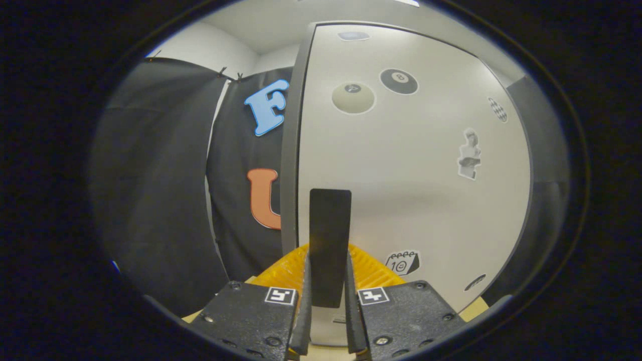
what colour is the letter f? the letter f is light blue.
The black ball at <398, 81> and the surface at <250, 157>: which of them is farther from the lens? surface at <250, 157>
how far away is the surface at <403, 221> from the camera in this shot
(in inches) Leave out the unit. 5.6
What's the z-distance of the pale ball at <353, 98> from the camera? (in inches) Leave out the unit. 5.8
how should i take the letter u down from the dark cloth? hold it by its edges and ease it off gently so you don't tug on the cloth.
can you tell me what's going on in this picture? it's a fisheye view past a gripper's jaws towards a large pale panel with several pictures on it, next to a dark cloth with big letters.
